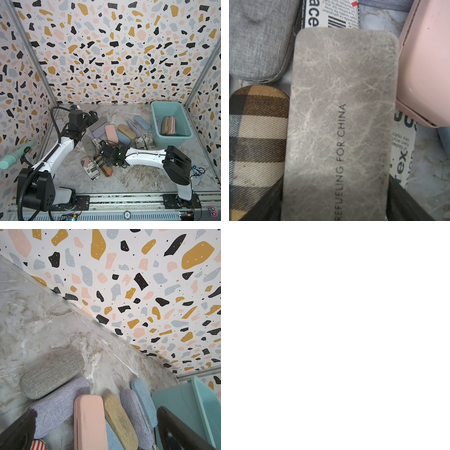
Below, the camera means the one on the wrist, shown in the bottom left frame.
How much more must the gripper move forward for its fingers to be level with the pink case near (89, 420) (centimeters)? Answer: 10.1 cm
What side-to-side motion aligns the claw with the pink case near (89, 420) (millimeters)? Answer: 12 mm to the left
